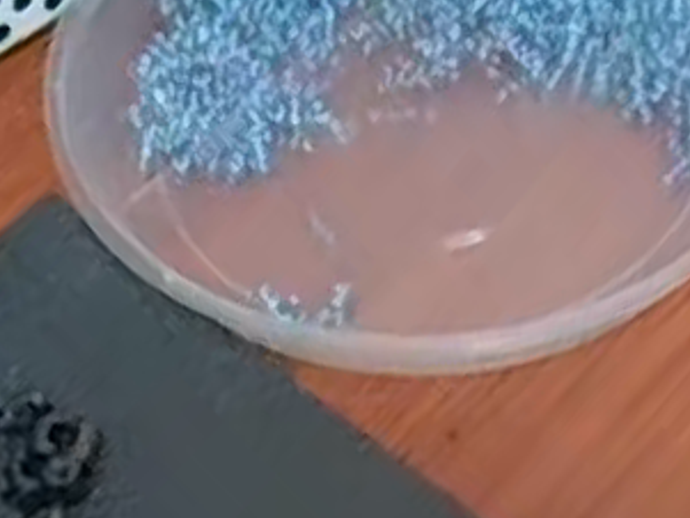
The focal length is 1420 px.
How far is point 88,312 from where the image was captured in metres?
0.419

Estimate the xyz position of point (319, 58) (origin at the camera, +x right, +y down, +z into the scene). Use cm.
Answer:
(-0.8, -6.8, 49.2)

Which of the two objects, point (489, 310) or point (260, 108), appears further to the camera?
point (260, 108)

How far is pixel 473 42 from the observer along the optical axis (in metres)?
0.486

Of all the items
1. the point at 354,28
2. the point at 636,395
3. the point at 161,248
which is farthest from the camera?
the point at 354,28

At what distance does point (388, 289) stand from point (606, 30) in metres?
0.122

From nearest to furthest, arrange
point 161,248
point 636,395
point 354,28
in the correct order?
1. point 636,395
2. point 161,248
3. point 354,28

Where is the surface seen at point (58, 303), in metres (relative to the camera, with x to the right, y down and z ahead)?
(-0.085, 0.013, 0.425)

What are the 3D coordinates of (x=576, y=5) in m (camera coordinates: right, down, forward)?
(0.079, -0.086, 0.485)

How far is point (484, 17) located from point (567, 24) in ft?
0.094

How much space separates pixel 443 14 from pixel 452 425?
0.528 ft

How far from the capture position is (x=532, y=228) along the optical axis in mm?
443

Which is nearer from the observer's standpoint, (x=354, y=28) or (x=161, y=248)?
(x=161, y=248)

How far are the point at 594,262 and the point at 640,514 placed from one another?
8.4 centimetres

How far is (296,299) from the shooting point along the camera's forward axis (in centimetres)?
42.8

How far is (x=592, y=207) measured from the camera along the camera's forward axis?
0.446 metres

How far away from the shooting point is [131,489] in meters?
0.382

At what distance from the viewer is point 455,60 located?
483 mm

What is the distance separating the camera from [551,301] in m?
0.427

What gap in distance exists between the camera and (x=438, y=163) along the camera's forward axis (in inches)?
18.17

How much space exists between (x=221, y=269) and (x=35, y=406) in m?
0.075

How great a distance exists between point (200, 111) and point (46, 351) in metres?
0.106

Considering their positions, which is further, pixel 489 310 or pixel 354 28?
pixel 354 28
